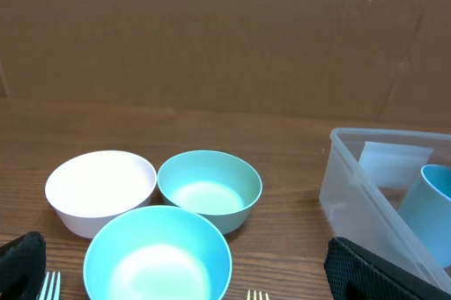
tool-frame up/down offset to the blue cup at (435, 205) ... 9 cm down.
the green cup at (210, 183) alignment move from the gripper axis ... 3 cm to the right / 14 cm down.
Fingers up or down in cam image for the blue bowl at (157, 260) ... Down.
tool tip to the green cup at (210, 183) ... 29 cm.
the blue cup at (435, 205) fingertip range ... 28 cm.
